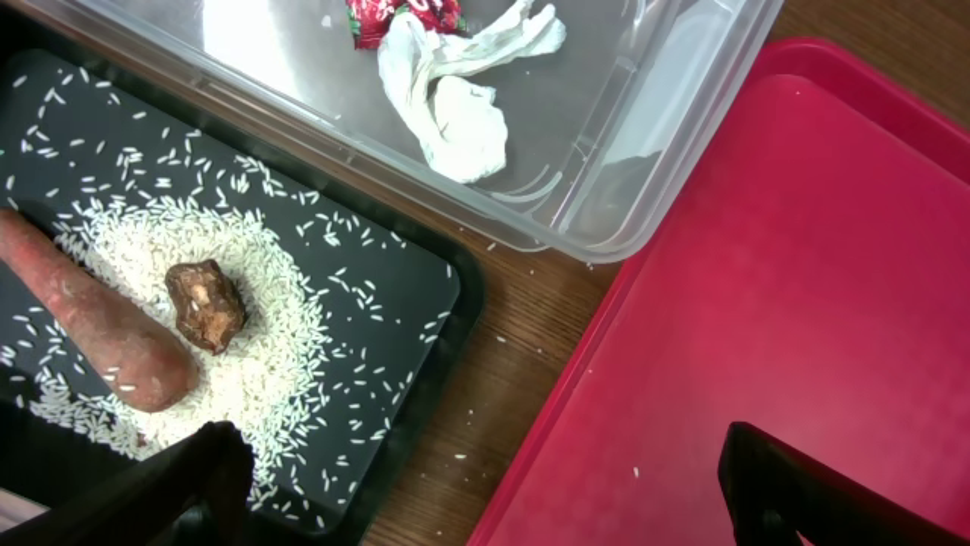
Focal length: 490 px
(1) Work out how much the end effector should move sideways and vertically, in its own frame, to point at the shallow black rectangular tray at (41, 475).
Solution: 8.6 in to the left and 4.9 in down
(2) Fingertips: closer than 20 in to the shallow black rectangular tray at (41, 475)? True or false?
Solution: true
